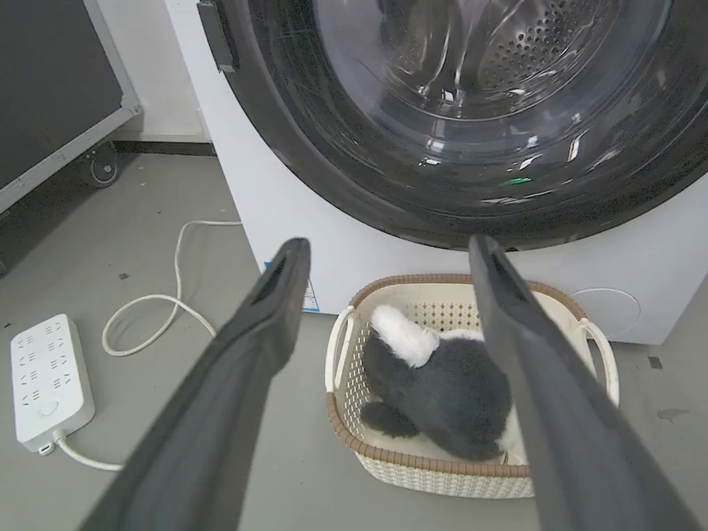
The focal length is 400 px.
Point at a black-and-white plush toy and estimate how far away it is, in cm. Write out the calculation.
Pixel: (438, 384)
Opposite edges: (433, 442), (464, 329)
Span in pixels = √((464 − 433)² + (442 − 329)²) = 117 px
Real span ≈ 13.5 cm
Distance = focal length × real span ÷ span in pixels = 400 × 13.5 ÷ 117 = 46.2 cm
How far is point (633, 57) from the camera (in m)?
0.36
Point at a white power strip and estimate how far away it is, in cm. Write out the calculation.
Pixel: (52, 384)
Opposite edges: (13, 393), (86, 376)
Span in pixels = √((86 − 13)² + (393 − 376)²) = 75 px
Real span ≈ 11.4 cm
Distance = focal length × real span ÷ span in pixels = 400 × 11.4 ÷ 75 = 60.8 cm
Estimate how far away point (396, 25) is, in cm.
39.2
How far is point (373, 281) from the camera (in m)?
0.54
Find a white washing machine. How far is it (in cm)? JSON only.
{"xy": [532, 93], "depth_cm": 42.3}
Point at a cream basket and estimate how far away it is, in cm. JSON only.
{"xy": [434, 299], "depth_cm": 55.6}
